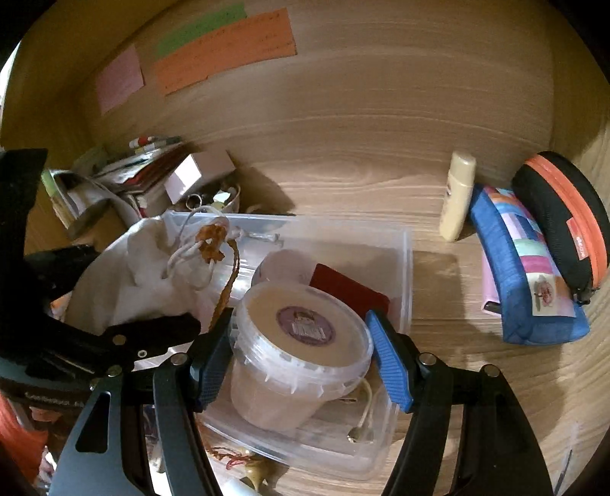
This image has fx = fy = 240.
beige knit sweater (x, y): Not in the image.
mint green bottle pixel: Not in the image.
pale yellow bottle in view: Y.
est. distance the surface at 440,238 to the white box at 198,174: 11.4 in.
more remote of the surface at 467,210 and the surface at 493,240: The surface at 467,210.
